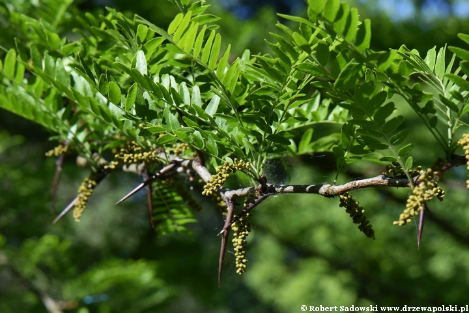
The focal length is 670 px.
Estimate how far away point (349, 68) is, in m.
0.42
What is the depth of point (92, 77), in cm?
48.2
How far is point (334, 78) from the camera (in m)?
0.44
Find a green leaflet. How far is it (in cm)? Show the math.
Position in the image: (131, 97)
Opposite edges: (127, 111), (135, 83)
Span in pixels = √((135 - 127)² + (111 - 83)²) = 29 px
Actual span ≈ 2.1 cm
Depth = focal length · actual span / span in pixels = 670 · 2.1 / 29 = 48.5 cm
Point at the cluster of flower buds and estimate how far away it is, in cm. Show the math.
Position in the image: (241, 242)
Opposite edges: (240, 274), (241, 217)
Span in pixels = √((241 - 240)² + (274 - 217)²) = 57 px
Actual span ≈ 4.1 cm
Depth = focal length · actual span / span in pixels = 670 · 4.1 / 57 = 48.2 cm
